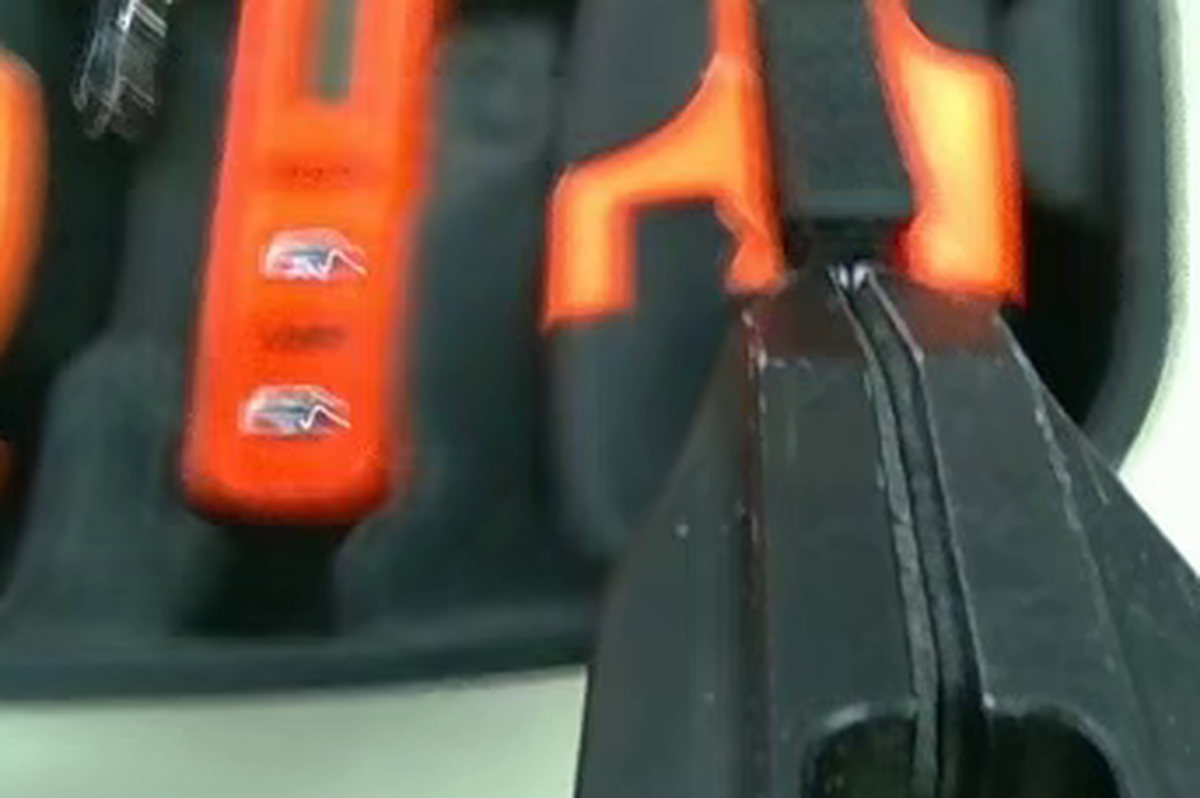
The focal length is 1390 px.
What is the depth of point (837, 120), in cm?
10.7
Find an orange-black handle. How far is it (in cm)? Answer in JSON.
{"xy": [295, 439], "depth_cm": 11.6}
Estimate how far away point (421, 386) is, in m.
0.12
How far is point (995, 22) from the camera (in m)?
0.13
